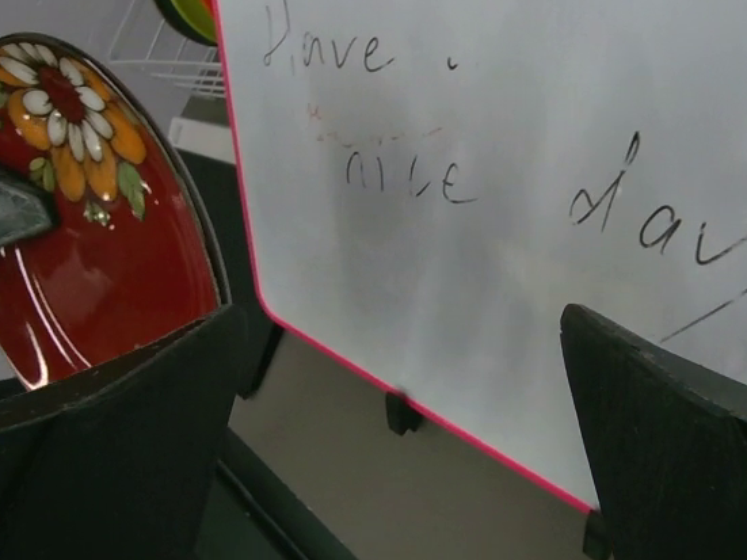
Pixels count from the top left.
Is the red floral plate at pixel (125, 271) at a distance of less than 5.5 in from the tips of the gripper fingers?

Yes.

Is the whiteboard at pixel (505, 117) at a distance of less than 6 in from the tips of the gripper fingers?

Yes.

